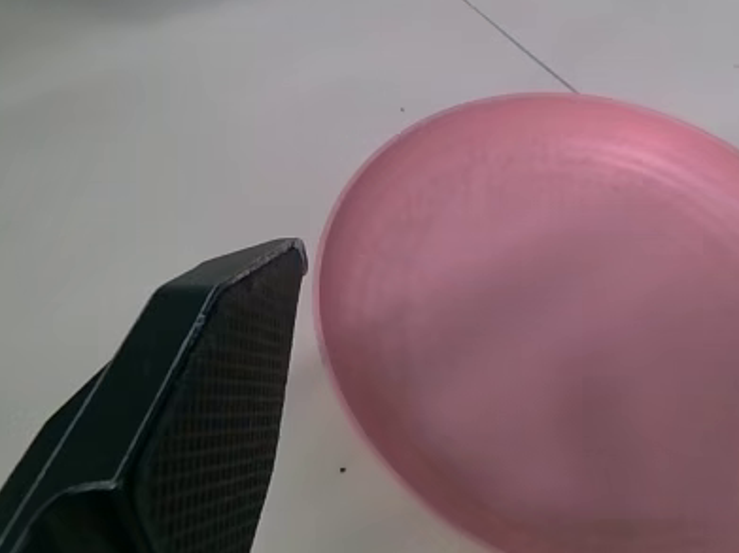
can see the plate = true
